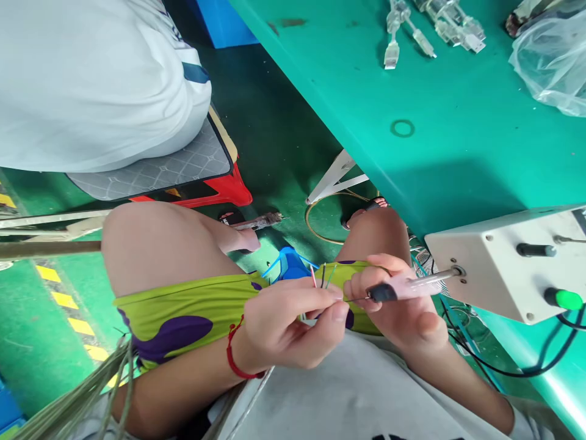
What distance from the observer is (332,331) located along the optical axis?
0.435 feet

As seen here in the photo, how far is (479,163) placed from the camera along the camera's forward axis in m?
0.213

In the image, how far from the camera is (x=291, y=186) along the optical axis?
1024 mm

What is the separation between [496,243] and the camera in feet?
0.428

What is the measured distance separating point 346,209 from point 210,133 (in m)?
0.738

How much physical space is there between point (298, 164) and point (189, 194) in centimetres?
59.9

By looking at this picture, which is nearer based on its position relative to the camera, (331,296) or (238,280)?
(331,296)

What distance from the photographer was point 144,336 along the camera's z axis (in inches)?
11.86

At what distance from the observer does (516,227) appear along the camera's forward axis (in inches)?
5.24

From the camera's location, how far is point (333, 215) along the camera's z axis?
100.1 cm

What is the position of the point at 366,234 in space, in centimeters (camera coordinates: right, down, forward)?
(16.4, 4.4, 41.2)

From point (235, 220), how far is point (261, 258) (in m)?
0.289

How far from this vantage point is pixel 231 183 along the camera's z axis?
0.797m

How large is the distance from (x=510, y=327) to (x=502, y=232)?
162 mm

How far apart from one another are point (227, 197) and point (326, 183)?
422mm

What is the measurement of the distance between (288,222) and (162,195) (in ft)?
2.091

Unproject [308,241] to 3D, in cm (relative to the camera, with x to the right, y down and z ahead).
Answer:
(8.1, 14.4, 97.5)

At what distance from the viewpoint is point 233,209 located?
34.94 inches

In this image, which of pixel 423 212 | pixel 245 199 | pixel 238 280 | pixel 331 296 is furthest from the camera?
pixel 245 199

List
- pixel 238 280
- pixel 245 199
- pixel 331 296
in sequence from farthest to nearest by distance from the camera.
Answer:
pixel 245 199
pixel 238 280
pixel 331 296

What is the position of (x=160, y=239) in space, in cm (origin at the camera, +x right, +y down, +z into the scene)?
(-20.1, 4.0, 31.3)

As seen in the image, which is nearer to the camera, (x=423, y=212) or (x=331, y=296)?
(x=331, y=296)

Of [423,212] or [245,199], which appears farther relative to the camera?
[245,199]
